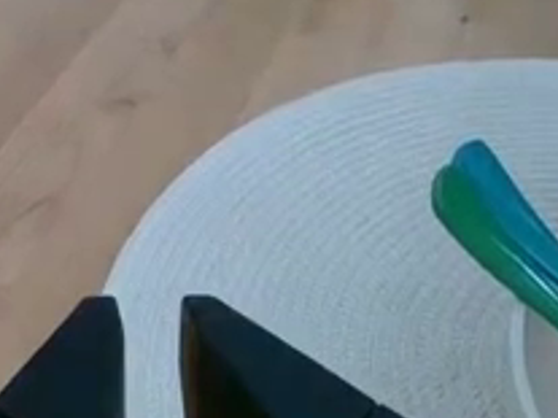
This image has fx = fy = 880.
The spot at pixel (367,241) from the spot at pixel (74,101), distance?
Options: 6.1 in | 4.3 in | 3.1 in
6.1 in
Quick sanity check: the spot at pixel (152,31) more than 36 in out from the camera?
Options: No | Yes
No
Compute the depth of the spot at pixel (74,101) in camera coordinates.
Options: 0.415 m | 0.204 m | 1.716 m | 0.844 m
0.415 m
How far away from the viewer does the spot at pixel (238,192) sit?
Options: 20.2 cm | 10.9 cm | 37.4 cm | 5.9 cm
37.4 cm
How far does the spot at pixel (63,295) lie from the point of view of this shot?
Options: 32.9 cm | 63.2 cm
32.9 cm
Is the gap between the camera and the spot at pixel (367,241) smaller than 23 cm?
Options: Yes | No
No
